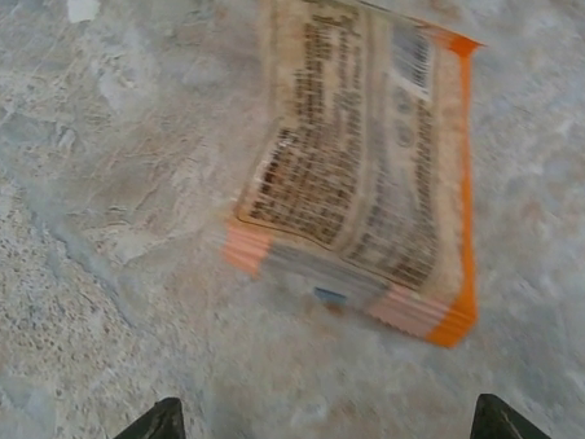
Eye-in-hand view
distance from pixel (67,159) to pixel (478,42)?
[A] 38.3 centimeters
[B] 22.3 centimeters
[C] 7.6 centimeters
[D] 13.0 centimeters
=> [D] 13.0 centimeters
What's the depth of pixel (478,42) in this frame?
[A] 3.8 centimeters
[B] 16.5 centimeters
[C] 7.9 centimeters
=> [B] 16.5 centimeters
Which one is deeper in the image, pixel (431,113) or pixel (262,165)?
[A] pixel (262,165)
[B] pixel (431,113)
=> [B] pixel (431,113)
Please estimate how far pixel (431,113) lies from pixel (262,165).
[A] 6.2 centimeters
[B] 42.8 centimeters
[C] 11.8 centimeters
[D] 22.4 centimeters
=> [A] 6.2 centimeters
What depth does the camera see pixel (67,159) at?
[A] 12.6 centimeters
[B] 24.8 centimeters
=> [A] 12.6 centimeters
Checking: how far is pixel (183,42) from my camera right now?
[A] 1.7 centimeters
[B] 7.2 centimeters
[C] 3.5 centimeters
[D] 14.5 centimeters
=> [D] 14.5 centimeters
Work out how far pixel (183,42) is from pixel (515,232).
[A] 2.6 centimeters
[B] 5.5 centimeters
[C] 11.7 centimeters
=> [C] 11.7 centimeters
